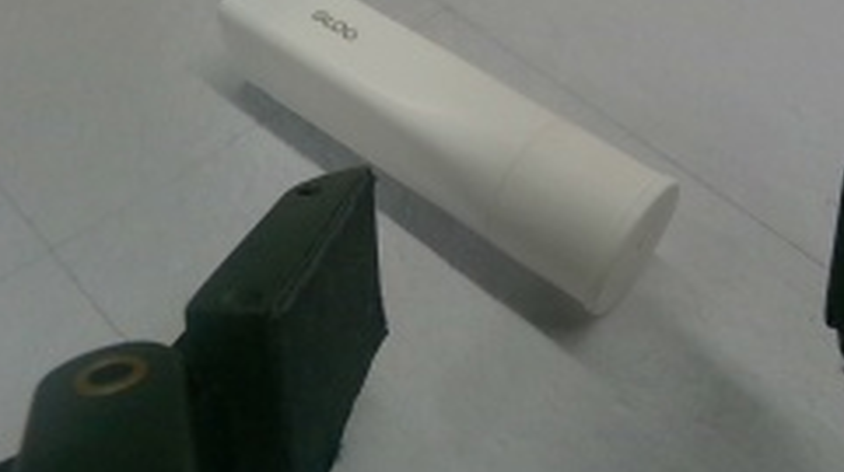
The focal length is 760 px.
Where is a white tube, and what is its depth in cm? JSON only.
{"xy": [537, 187], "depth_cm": 11.8}
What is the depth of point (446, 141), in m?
0.124
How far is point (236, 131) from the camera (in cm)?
14.9
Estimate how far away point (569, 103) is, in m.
0.159
